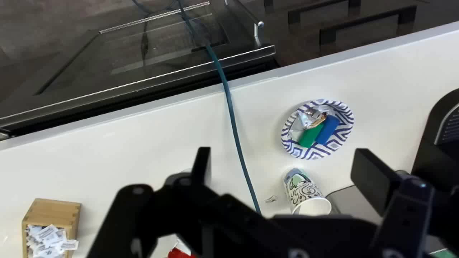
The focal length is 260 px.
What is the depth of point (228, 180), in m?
0.62
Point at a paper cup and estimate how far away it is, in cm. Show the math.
Position in the image: (310, 204)
Endpoints: (289, 207), (316, 185)
Span in the image = √((316 - 289)² + (207 - 185)²) = 35 px
Actual span ≈ 7.4 cm
Depth = focal length · actual span / span in the image = 260 · 7.4 / 35 = 55.0 cm
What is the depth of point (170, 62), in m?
0.60
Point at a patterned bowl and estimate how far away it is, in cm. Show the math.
Position in the image: (319, 151)
Endpoints: (290, 153), (345, 104)
Span in the image = √((345 - 290)² + (153 - 104)²) = 74 px
Actual span ≈ 14.8 cm
Depth = focal length · actual span / span in the image = 260 · 14.8 / 74 = 52.0 cm
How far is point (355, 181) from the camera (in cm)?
15.6
